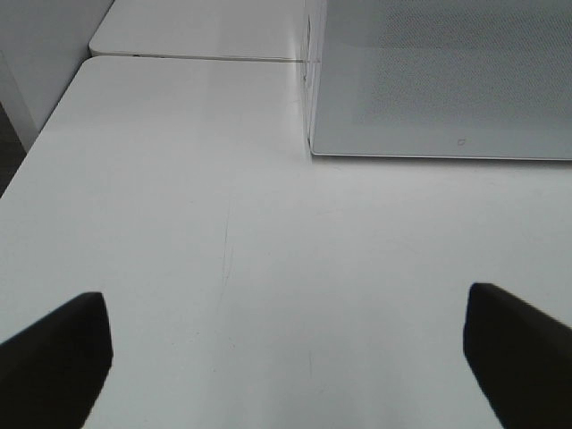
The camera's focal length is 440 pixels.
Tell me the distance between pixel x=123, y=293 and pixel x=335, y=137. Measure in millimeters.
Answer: It's about 277 mm.
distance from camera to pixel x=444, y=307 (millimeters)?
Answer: Estimated at 413 mm.
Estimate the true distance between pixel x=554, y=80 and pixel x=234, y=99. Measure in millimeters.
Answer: Around 385 mm.
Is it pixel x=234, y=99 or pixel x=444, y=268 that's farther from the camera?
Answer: Pixel x=234, y=99 is the more distant one.
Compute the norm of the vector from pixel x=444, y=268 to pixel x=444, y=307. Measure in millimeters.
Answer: roughly 44 mm
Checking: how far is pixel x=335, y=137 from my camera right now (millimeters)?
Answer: Estimated at 503 mm.
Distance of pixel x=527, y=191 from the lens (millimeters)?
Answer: The camera is 515 mm from pixel x=527, y=191.
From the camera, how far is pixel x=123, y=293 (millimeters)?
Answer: 417 mm from the camera.
